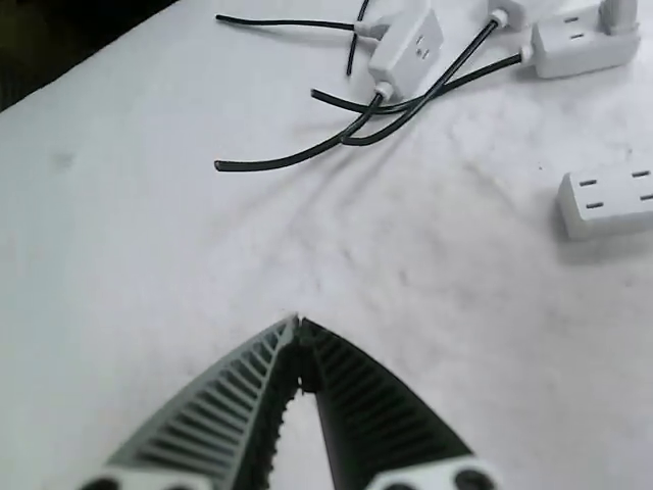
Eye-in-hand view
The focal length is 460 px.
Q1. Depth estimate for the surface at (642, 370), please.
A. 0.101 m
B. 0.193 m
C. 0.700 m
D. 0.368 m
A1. B

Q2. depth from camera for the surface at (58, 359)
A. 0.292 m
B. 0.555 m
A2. A

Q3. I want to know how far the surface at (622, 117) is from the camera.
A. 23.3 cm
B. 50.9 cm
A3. A

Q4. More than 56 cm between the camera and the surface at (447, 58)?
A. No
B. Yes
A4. A

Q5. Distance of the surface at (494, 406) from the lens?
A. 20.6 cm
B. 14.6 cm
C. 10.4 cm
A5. A

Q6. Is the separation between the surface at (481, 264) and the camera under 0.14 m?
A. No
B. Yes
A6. A

